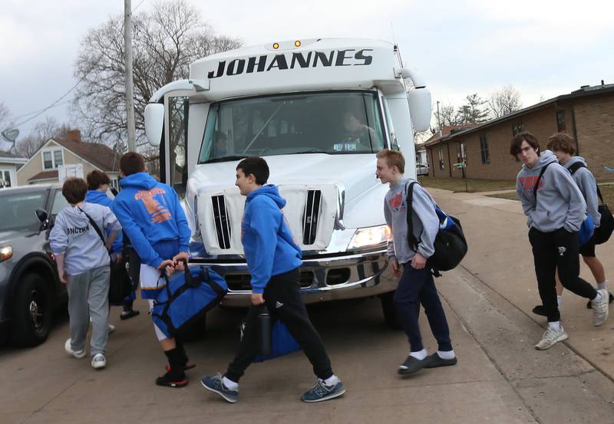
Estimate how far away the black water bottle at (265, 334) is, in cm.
414.5
